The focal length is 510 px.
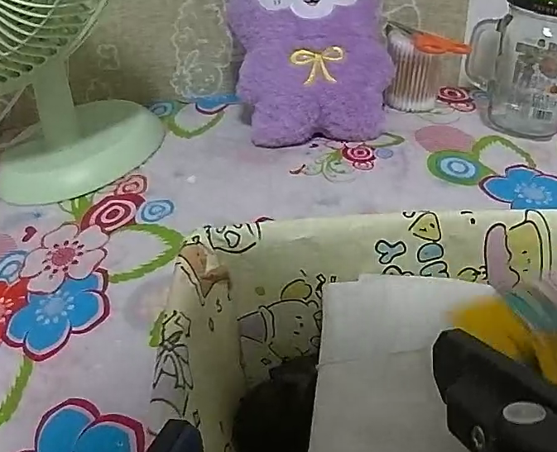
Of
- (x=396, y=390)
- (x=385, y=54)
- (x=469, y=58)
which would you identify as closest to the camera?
(x=396, y=390)

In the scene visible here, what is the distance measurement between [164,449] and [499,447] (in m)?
0.067

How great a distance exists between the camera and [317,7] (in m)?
0.411

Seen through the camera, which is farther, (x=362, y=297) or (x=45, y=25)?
(x=45, y=25)

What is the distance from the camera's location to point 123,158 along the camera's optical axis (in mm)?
429

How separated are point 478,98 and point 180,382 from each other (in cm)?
49.5

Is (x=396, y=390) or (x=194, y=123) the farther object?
(x=194, y=123)

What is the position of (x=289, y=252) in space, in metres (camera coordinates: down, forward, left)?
(0.010, 0.186, -0.004)

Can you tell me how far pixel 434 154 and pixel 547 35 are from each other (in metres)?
0.156

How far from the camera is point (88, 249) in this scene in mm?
350

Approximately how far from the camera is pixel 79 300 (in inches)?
12.09

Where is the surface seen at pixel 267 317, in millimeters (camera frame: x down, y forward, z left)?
(37, 203, 5)

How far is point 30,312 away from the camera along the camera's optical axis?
0.301 metres

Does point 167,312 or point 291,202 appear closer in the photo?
point 167,312

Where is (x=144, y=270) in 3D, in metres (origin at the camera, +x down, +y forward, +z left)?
(0.027, 0.325, 0.088)

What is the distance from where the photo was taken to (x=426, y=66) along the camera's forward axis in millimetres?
466

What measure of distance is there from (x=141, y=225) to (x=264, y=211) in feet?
0.300

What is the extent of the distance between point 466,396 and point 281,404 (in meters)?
0.097

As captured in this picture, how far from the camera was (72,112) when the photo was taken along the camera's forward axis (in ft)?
1.428

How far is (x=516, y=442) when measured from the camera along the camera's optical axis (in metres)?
0.060

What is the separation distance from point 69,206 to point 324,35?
25.2 centimetres

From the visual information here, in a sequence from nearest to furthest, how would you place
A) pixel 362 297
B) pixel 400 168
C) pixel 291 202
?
pixel 362 297
pixel 291 202
pixel 400 168

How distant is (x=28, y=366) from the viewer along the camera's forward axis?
266mm
